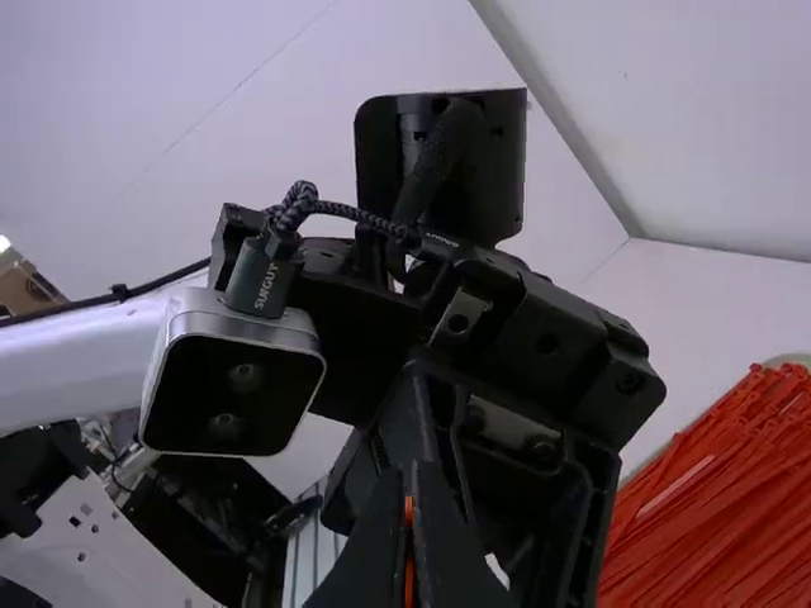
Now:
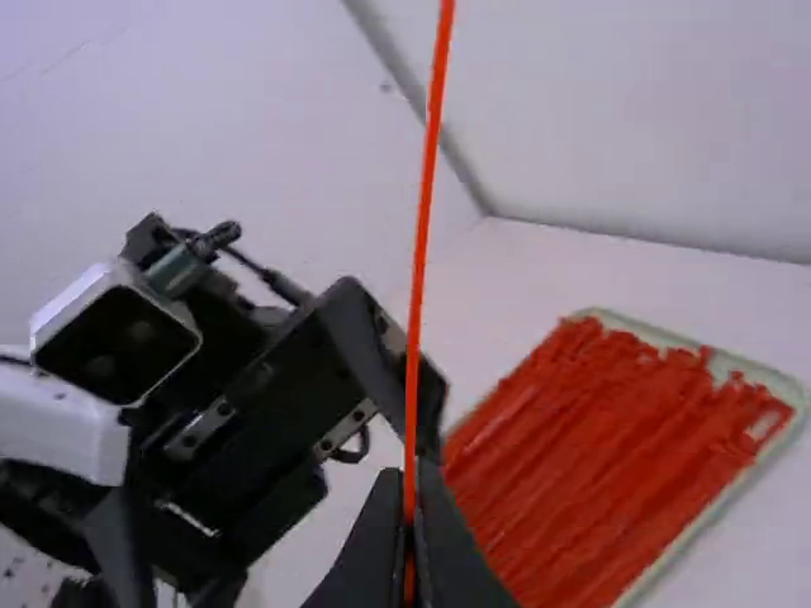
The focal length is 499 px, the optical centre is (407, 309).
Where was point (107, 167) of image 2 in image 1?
[255, 199]
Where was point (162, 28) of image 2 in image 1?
[309, 63]
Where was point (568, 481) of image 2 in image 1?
[792, 584]
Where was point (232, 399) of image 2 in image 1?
moved
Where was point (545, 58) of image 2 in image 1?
[734, 62]
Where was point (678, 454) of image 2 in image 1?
out of view
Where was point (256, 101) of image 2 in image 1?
hidden
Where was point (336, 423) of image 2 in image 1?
moved
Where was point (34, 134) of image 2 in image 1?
[195, 172]
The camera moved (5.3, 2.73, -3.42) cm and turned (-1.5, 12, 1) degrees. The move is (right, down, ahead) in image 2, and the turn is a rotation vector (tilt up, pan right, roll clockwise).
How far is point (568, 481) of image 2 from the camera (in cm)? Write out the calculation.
Same point in image 1: (792, 584)
Lens distortion: small
With the camera's turn undone = (792, 584) rotated by (1.5, -12, -1) degrees = (647, 530)
Disparity in x = 647 − 568 = 79 px
Pixels from centre = 647 − 407 = 240 px
Depth = (focal length × move right − pixels from centre × move ahead) ÷ disparity = (499 × 5.3 − 240 × (-3.42)) ÷ 79 = (2644.7 − (-820.8)) ÷ 79 = 3465.5 ÷ 79 = 43.9 cm
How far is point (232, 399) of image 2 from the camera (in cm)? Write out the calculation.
Same point in image 1: it moved, so can't triangulate
Depth by eye ≈ 20.0 cm
